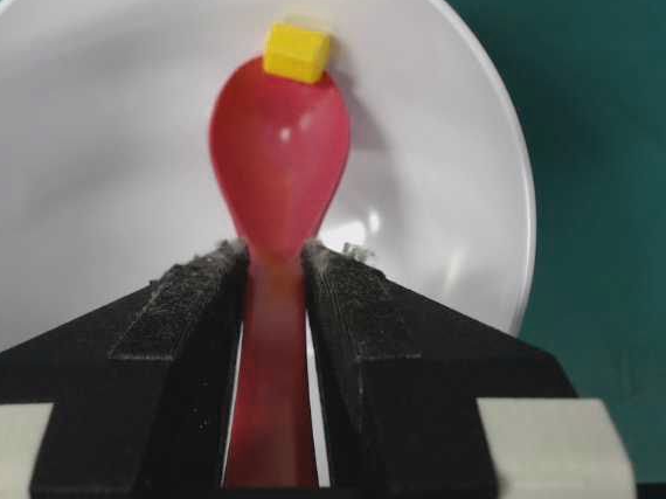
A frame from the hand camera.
Tell me the width of the small yellow block at (x=296, y=54) in the real world. approximately 1.6 cm
distance from camera to the glossy pink spoon at (x=281, y=130)? approximately 20.0 cm
Given the small yellow block at (x=296, y=54) and the smooth white bowl at (x=67, y=186), return the one farther from the camera. the smooth white bowl
Give an estimate of the distance between the smooth white bowl at (x=67, y=186) and the small yellow block at (x=296, y=54). approximately 8.1 cm
